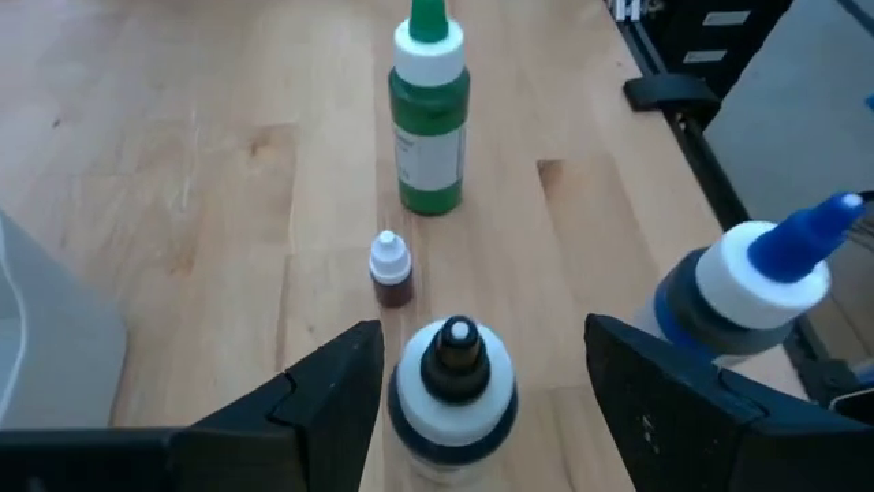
closer to fingertips, the tiny bottle @ (x=392, y=268) vs the green bottle @ (x=430, y=115) = the tiny bottle
required lateral move for the blue-tipped bottle @ (x=765, y=279) = right
the blue-tipped bottle @ (x=765, y=279) depth along approach from the jaw tips = 6 millimetres
